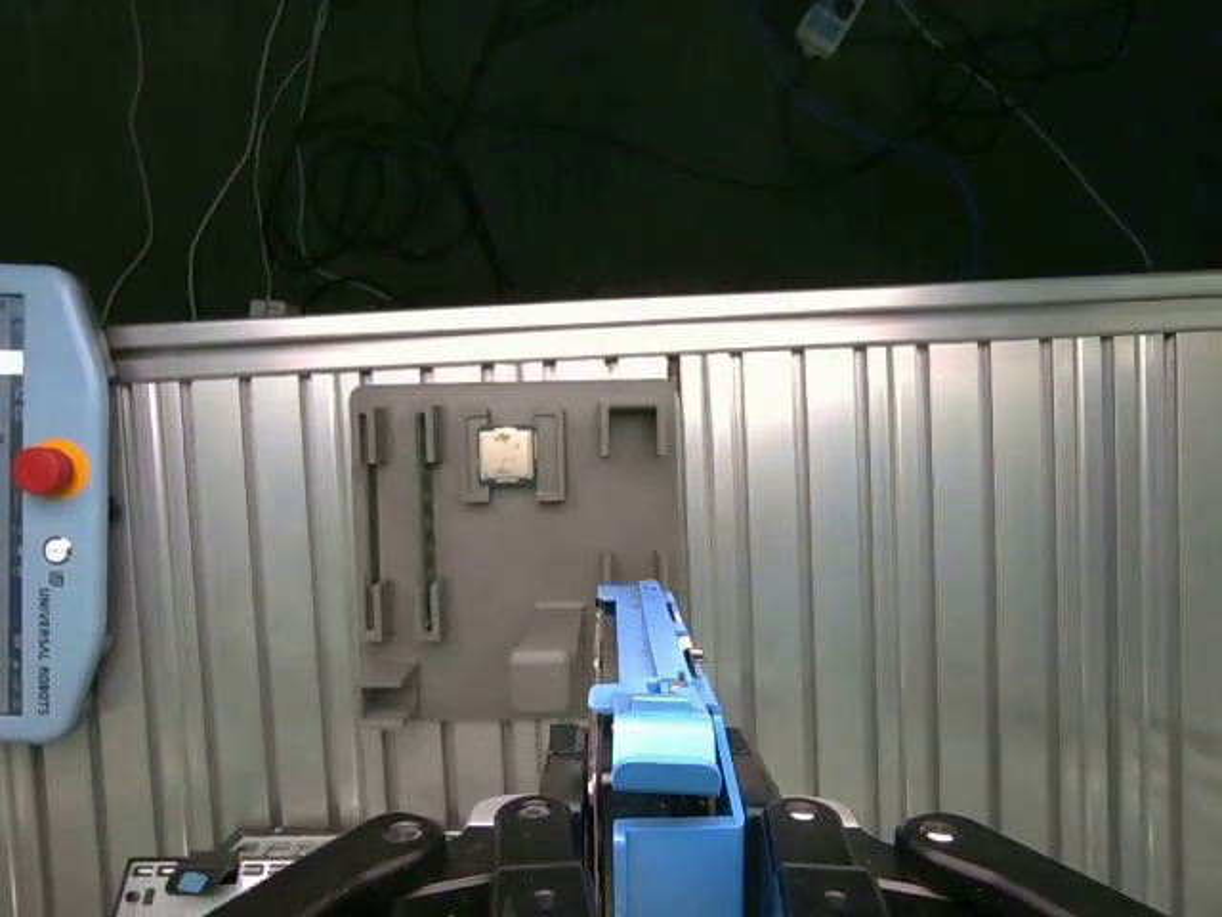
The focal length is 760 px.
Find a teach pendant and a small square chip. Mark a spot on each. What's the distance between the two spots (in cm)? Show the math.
Teach pendant: at (39, 516), depth ≈ 45.9 cm
Small square chip: at (506, 455), depth ≈ 47.0 cm
Offset in the image plane ≈ 29.0 cm
Depth offset = 47.0 - 45.9 = 1.1 cm
Straight-line distance = sqrt(offset in the image plane^2 + depth offset^2) = sqrt(29.0^2 + 1.1^2) = 29.0 cm
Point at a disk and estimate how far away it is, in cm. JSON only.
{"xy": [640, 669], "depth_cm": 16.9}
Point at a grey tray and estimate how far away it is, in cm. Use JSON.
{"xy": [573, 554], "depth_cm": 48.5}
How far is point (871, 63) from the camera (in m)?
1.289
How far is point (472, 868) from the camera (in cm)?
10.5
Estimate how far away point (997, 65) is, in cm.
128.6
